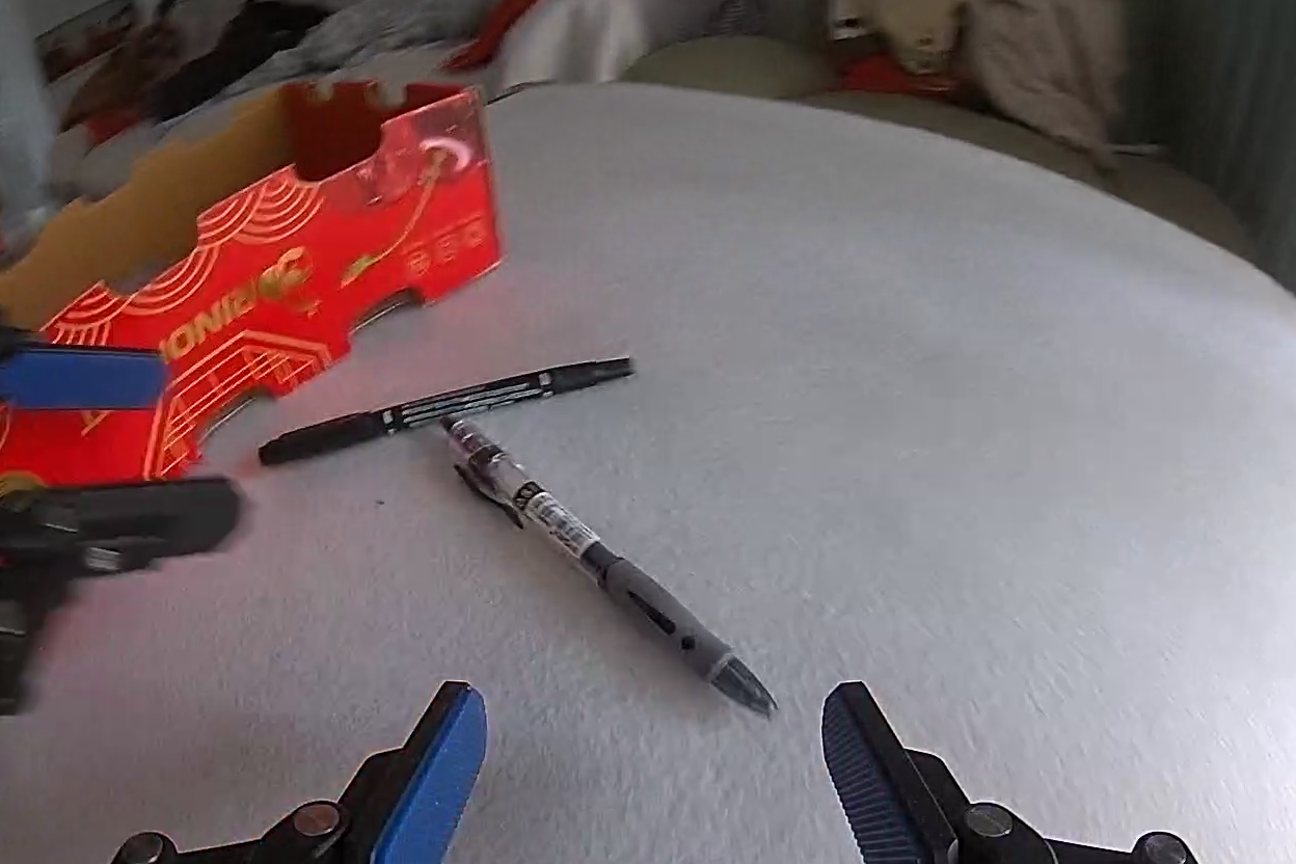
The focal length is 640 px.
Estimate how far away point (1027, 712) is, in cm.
14.6
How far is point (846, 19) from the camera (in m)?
0.85
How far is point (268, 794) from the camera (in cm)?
13.6
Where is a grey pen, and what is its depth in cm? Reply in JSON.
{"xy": [487, 469], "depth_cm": 19.0}
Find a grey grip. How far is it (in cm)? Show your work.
Pixel: (659, 615)
Edges: (606, 569), (720, 666)
Size in the image = √((720 − 606)² + (666 − 569)²) = 150 px
Actual size ≈ 3.9 cm
Distance from the camera = focal length × actual size ÷ size in the image = 640 × 3.9 ÷ 150 = 16.6 cm
